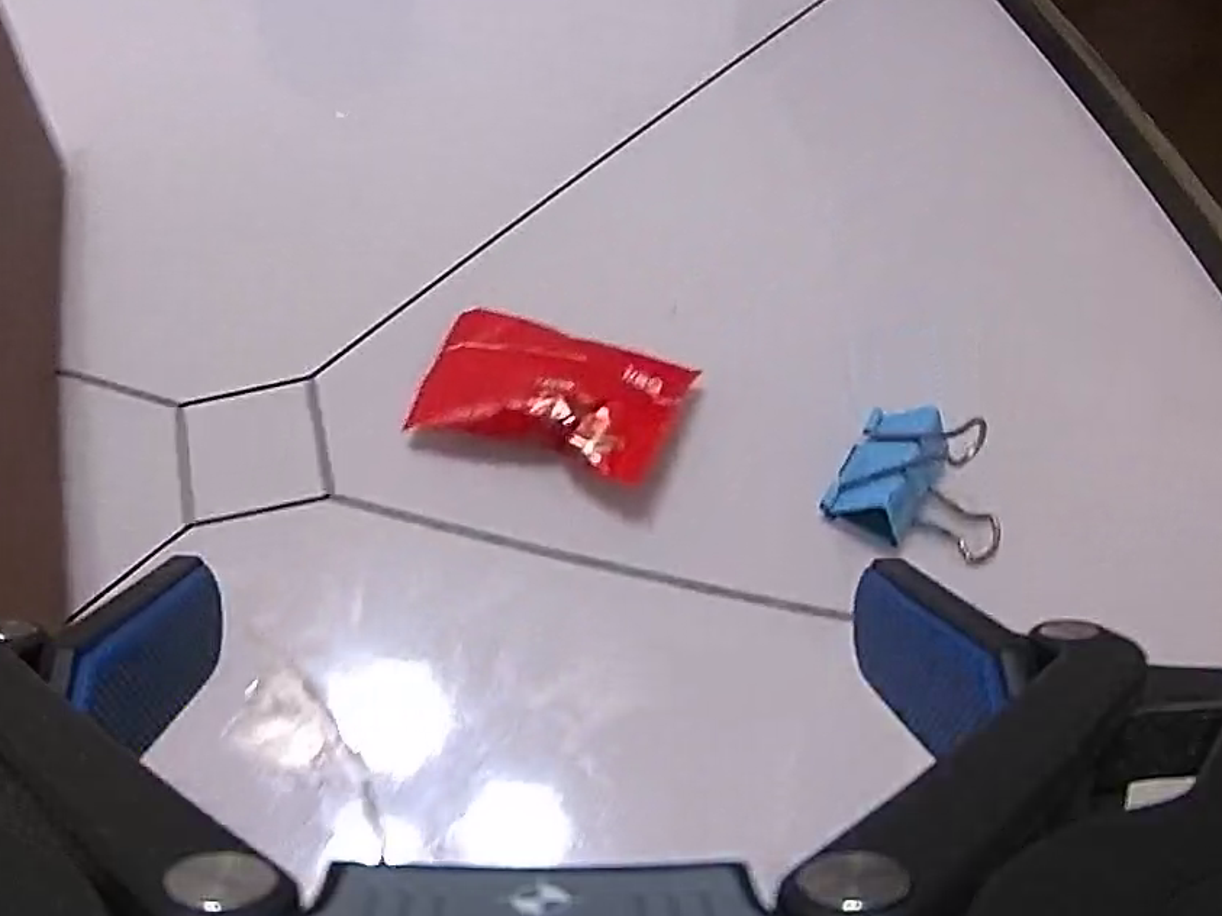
Prompt: Need the red snack packet at pixel column 505, row 377's length. (in centimeters)
Response: ~7.6 cm

Prompt: What's the distance to the red snack packet at pixel column 505, row 377 from the camera position, in centimeters?
Response: ~32.4 cm

